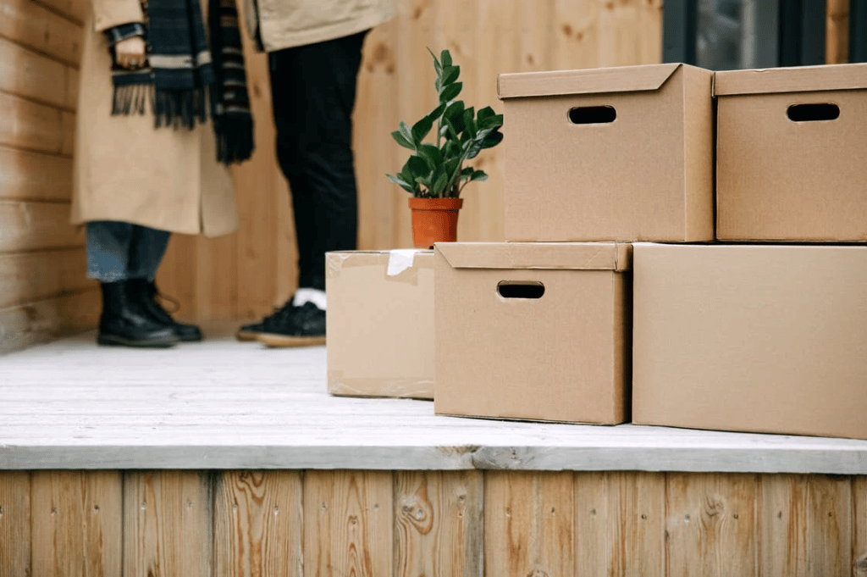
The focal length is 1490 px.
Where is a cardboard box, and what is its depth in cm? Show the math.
Pixel: (609, 154)
Opposite edges: (506, 156), (713, 152)
Span in pixels = √((713 − 506)² + (156 − 152)²) = 207 px
Actual span ≈ 37.3 cm
Depth = focal length × actual span / span in pixels = 1490 × 37.3 / 207 = 268.5 cm
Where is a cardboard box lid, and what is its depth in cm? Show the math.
Pixel: (538, 254)
Opposite edges: (434, 247), (630, 256)
Span in pixels = √((630 − 434)² + (256 − 247)²) = 196 px
Actual span ≈ 34.5 cm
Depth = focal length × actual span / span in pixels = 1490 × 34.5 / 196 = 262.3 cm
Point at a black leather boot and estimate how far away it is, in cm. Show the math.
Pixel: (129, 321)
Opposite edges: (100, 285), (168, 346)
Span in pixels = √((168 − 100)² + (346 − 285)²) = 91 px
Actual span ≈ 22.7 cm
Depth = focal length × actual span / span in pixels = 1490 × 22.7 / 91 = 371.7 cm
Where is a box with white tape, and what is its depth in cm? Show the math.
Pixel: (381, 324)
Opposite edges: (377, 251), (383, 395)
Span in pixels = √((383 − 377)² + (395 − 251)²) = 144 px
Actual span ≈ 28.0 cm
Depth = focal length × actual span / span in pixels = 1490 × 28.0 / 144 = 289.7 cm
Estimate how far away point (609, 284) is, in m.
2.570
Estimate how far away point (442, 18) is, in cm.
435.8
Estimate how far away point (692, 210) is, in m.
2.654
